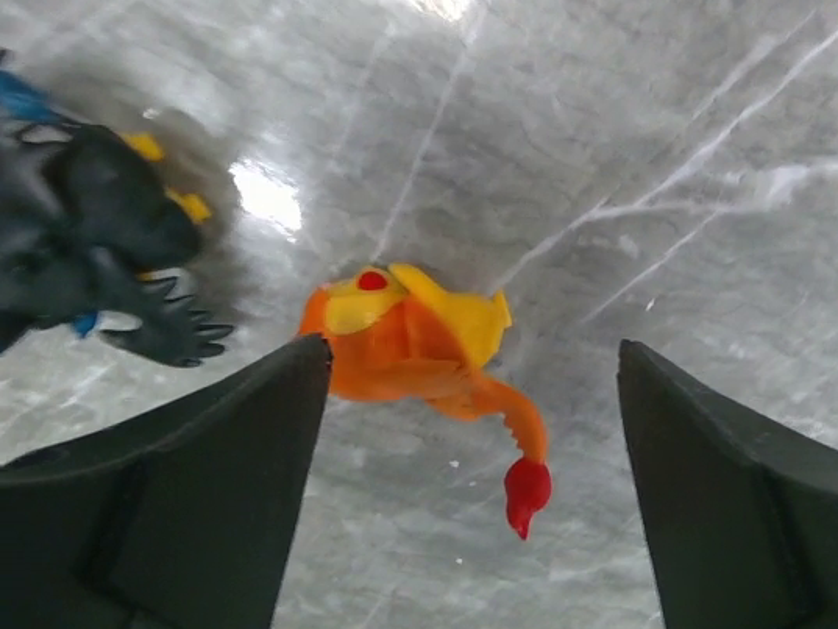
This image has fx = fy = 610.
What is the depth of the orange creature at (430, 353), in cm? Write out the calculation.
Actual size ~ 7.5 cm
Edges: (336, 282), (549, 444)
Apparent size = sqrt((549 - 336)**2 + (444 - 282)**2) = 268 px
Depth = focal length * actual size / apparent size = 610 * 7.5 / 268 = 17.1 cm
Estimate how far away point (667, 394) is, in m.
0.11
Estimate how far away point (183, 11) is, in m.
0.16
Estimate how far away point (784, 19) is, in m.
0.18
